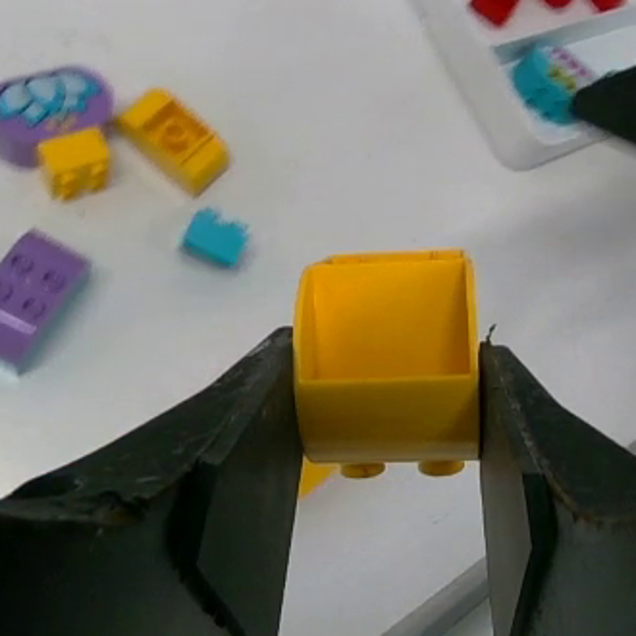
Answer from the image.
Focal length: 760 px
Judging from the image, the yellow brick at (184, 147) is about 5.9 centimetres long.
The z-distance from the camera to the small teal block at (214, 238) is 41.1 centimetres.
The purple brick at (8, 318) is at a depth of 34.5 centimetres.
